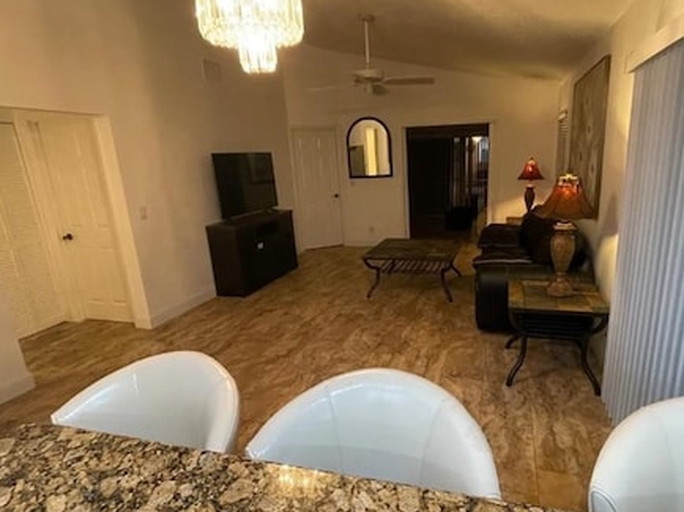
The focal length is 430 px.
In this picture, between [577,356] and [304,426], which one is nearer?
[304,426]

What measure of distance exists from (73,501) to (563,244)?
2.67 meters

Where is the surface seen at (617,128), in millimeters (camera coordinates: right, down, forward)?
(1862, -859, 2697)

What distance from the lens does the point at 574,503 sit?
1.76 metres

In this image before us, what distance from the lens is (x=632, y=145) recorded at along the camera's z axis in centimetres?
197

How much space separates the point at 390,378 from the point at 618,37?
3094mm

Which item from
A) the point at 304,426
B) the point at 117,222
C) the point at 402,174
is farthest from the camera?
the point at 402,174

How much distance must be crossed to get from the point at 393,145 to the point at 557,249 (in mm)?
4487

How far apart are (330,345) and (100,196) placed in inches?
99.5

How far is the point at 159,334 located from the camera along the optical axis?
4112mm

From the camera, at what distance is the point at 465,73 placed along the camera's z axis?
6188 mm

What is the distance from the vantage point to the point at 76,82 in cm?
360

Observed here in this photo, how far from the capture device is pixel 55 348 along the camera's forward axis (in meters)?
3.96

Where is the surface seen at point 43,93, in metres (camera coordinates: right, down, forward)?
(-2.11, -1.16, 3.37)

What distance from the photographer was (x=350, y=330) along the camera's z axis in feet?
12.6

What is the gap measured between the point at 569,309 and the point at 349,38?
4.49m

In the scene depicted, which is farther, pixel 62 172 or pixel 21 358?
pixel 62 172

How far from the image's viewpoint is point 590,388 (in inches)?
101

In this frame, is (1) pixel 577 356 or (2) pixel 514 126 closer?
(1) pixel 577 356

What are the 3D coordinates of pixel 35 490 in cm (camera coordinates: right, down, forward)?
(-62, 48, 94)

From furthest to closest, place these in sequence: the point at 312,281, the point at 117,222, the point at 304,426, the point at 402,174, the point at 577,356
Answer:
the point at 402,174
the point at 312,281
the point at 117,222
the point at 577,356
the point at 304,426

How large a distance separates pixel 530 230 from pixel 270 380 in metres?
2.86

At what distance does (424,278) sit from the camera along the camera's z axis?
16.7 feet
